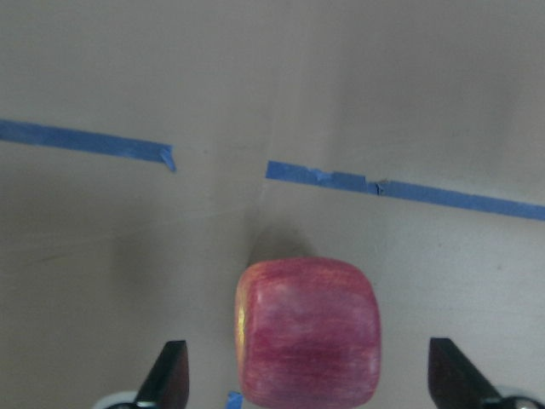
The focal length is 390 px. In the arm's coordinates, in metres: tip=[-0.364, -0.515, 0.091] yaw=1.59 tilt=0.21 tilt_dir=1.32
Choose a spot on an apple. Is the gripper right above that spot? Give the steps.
Apple: pixel (307, 319)
Spot straight below the gripper: (291, 320)
Offset right in the image ≈ 0.008 m
Offset up in the image ≈ -0.001 m
Image right, in the arm's axes = (cos(yaw), sin(yaw)) = (cos(1.59), sin(1.59)) = (-0.019, 1.000)
Image up, in the arm's axes = (-sin(yaw), cos(yaw)) = (-1.000, -0.019)
Move = offset right × image right + offset up × image up = 0.008 × (-0.019, 1.000) + (-0.001) × (-1.000, -0.019) = (0.001, 0.008) m
New position = tip + move = (-0.364, -0.515) + (0.001, 0.008) = (-0.363, -0.507) m
Length of the move = √(0.001² + 0.008²) = 0.008 m
Lined up (within 0.02 m)? 0.008 < 0.02, so yes
